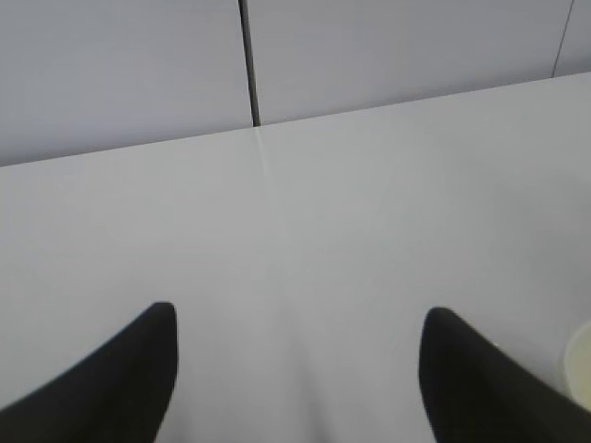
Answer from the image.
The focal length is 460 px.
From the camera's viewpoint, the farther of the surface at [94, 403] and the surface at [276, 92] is the surface at [276, 92].
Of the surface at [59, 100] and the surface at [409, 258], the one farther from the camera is the surface at [59, 100].
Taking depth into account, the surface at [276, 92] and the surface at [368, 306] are 29.6 centimetres apart.
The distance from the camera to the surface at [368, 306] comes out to 31.6 centimetres.
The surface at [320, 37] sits 50.0 centimetres from the camera.
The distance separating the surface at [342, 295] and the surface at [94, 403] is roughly 25.6 centimetres.
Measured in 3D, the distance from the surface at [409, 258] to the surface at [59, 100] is 35.4 centimetres.
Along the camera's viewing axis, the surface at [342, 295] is 32.3 centimetres out.
